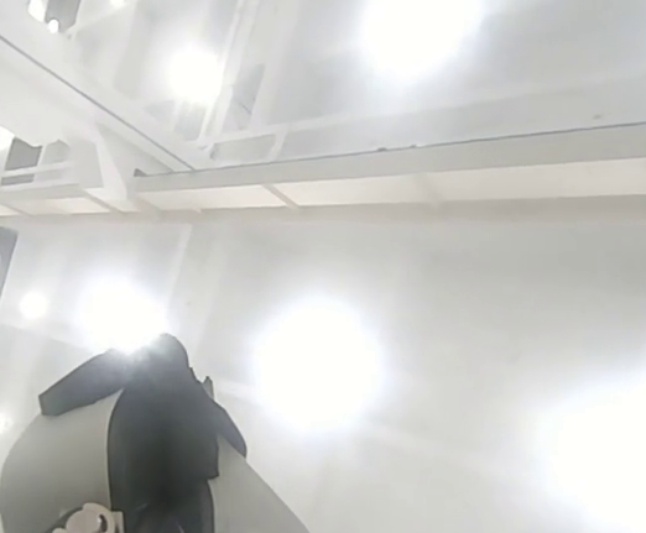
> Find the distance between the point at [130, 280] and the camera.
5.89 m
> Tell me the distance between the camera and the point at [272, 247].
5.73 m
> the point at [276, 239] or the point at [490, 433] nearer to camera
The point at [490, 433]
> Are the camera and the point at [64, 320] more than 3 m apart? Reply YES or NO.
YES
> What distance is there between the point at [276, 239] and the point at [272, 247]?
0.09 m
